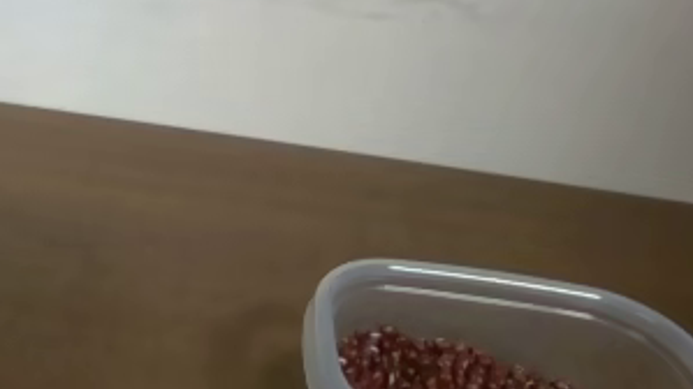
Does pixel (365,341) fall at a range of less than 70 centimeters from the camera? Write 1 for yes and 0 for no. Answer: 1
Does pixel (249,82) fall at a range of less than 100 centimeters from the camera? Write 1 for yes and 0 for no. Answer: 1
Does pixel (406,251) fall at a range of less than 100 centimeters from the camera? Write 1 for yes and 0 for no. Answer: 1
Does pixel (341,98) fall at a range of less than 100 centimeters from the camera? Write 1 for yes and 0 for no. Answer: 1
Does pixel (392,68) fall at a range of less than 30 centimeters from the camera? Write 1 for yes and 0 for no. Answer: 0
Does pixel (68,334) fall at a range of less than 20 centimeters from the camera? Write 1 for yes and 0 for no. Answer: 0
